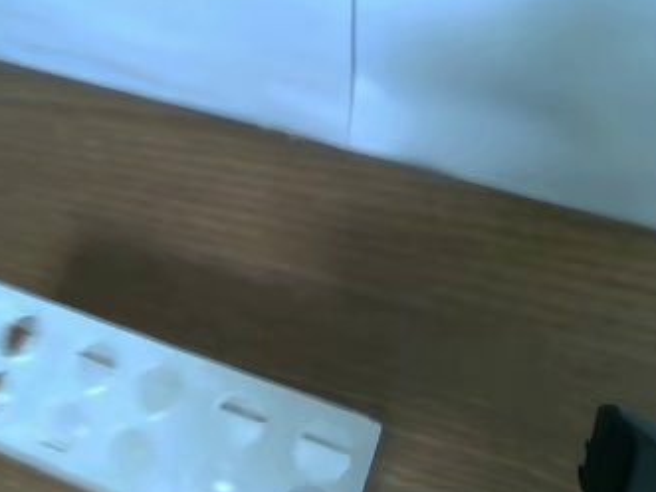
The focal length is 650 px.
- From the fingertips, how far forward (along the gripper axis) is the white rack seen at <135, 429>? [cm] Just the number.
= 8.9
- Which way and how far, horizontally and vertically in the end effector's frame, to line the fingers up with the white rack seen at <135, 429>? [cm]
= left: 4.7, then down: 8.4
